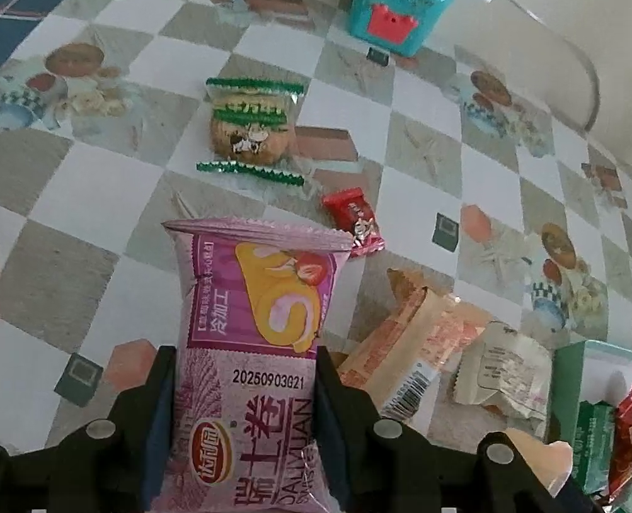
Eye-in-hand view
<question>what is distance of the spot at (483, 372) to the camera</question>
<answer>approx. 219mm</answer>
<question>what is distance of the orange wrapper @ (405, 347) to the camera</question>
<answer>approx. 178mm</answer>
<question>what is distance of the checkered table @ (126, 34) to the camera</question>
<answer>approx. 251mm</answer>
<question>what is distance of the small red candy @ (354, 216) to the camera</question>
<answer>approx. 226mm</answer>
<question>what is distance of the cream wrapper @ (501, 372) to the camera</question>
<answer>approx. 214mm</answer>
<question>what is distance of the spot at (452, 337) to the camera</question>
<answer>approx. 184mm</answer>
